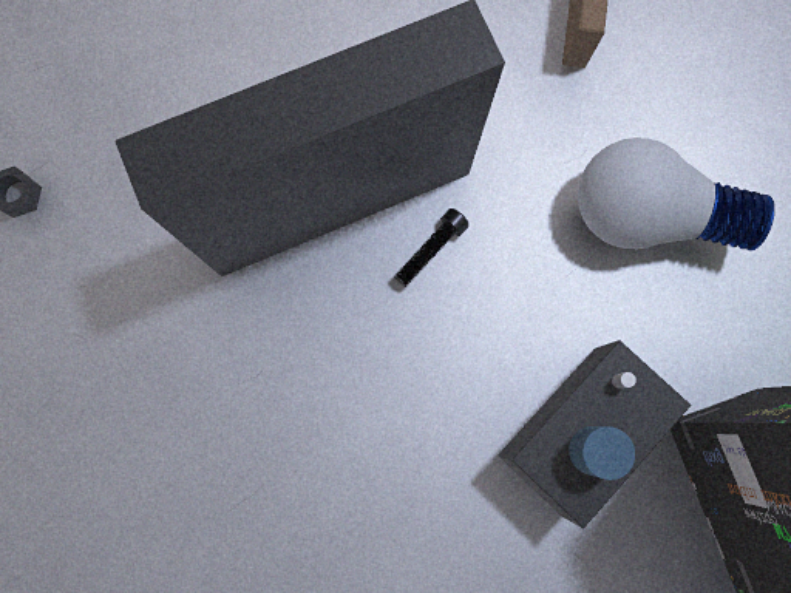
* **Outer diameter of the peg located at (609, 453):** 0.019 m
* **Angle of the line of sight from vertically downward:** 9 degrees
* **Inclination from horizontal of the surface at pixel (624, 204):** 39 degrees
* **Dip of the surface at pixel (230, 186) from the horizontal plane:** 90 degrees
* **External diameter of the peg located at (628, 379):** 0.006 m
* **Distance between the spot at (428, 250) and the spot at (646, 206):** 0.095 m
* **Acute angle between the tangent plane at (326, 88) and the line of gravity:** 90 degrees
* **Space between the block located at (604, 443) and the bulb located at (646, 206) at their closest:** 0.043 m
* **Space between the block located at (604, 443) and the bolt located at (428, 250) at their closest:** 0.079 m
